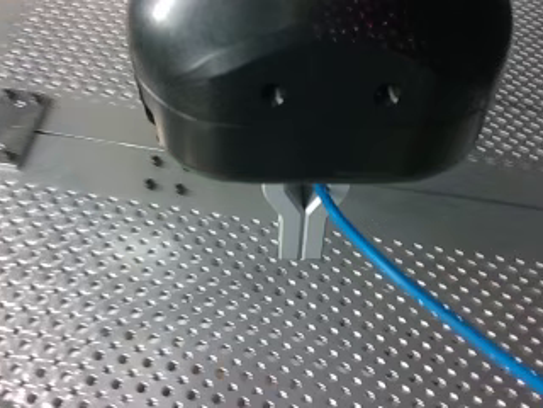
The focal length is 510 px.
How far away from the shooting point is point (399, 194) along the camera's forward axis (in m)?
0.538

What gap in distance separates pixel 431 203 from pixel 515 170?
0.114 m

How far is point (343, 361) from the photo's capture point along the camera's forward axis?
16.92 inches

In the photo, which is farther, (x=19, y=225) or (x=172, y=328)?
(x=19, y=225)

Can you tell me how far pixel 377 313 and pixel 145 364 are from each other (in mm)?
205

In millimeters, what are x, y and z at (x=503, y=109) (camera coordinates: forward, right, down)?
(627, 277, -112)

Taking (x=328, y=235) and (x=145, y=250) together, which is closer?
(x=145, y=250)

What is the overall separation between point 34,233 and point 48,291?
0.062 m

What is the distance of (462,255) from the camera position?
1.650 feet

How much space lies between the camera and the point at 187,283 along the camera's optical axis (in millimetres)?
457

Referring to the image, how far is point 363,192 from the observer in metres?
0.535

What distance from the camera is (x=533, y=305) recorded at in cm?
48.0

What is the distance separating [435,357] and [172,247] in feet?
0.830

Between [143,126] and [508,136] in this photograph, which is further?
[508,136]

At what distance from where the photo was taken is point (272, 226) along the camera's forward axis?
501 mm

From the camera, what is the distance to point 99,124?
1.807ft

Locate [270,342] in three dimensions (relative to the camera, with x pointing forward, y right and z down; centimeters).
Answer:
(43.3, -0.1, 11.7)

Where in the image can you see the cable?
[423, 298]
